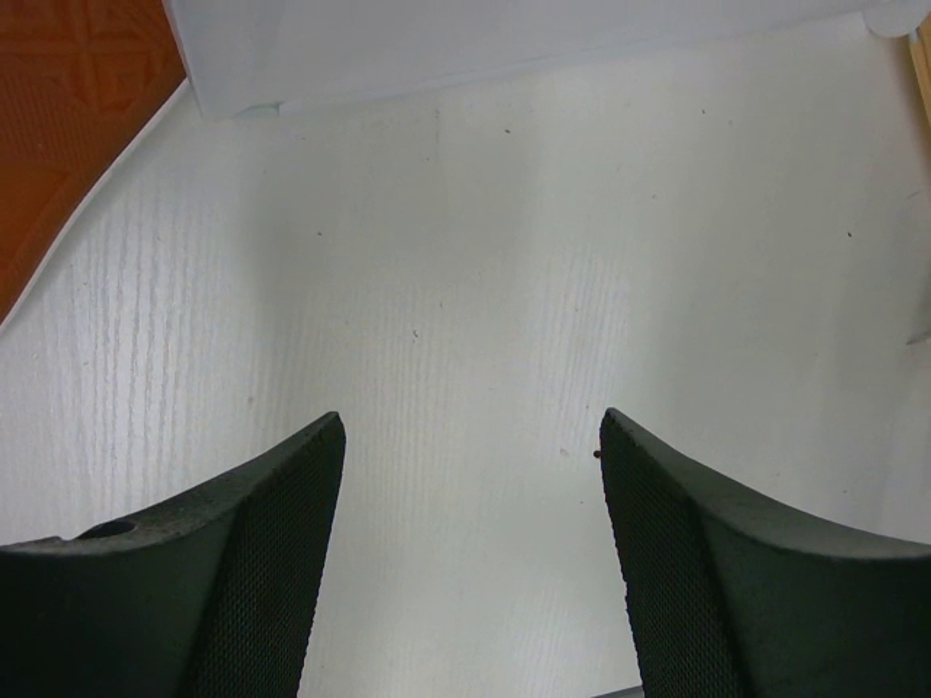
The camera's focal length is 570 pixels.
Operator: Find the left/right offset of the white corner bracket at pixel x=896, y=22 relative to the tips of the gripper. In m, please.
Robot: right: 0.262 m
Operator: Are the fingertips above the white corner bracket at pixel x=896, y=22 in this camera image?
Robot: no
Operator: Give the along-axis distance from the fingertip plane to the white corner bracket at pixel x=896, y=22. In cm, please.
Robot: 29.5 cm
